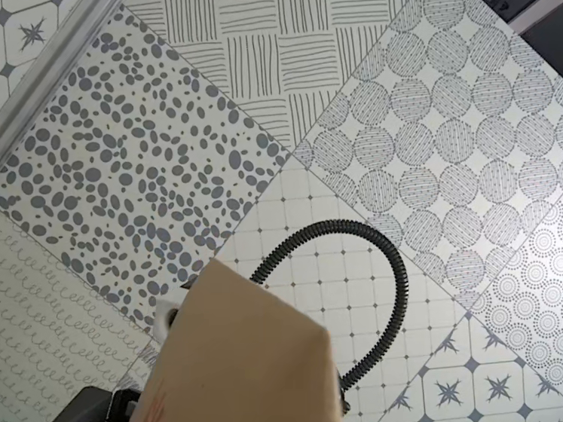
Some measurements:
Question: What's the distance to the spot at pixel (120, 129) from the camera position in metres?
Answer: 0.783 metres

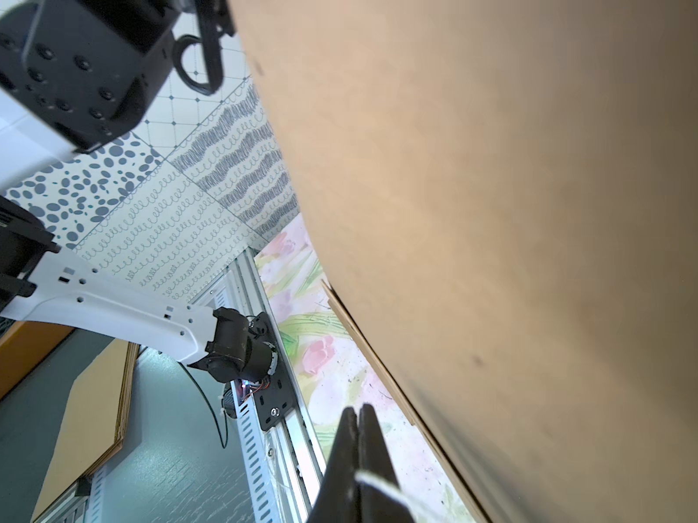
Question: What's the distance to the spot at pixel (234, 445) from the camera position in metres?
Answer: 0.490 metres

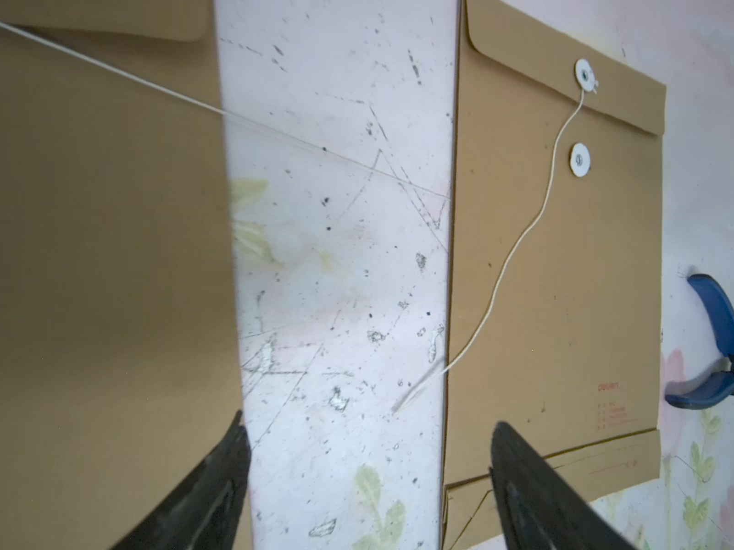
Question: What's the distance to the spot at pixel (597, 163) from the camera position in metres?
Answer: 0.247 metres

